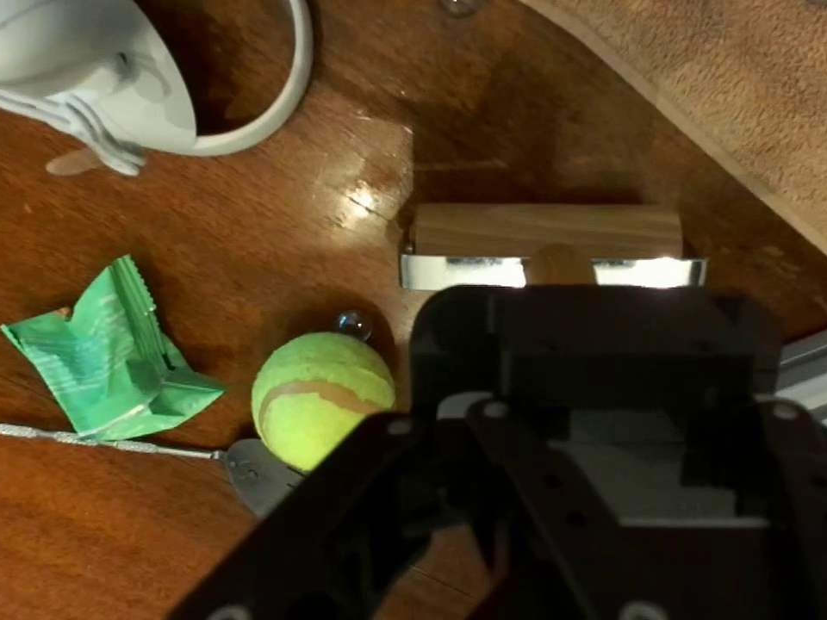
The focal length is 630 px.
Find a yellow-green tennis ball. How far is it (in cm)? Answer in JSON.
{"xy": [317, 396], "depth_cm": 26.3}
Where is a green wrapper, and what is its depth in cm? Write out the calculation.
Location: (115, 357)
Edge pixels: (74, 306), (163, 432)
Apparent size = sqrt((163 - 74)**2 + (432 - 306)**2) = 154 px
Actual size ~ 6.6 cm
Depth = focal length * actual size / apparent size = 630 * 6.6 / 154 = 27.0 cm
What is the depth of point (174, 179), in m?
0.284
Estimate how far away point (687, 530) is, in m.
0.095
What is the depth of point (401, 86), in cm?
28.0
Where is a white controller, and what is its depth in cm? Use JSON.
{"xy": [89, 77], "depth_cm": 19.5}
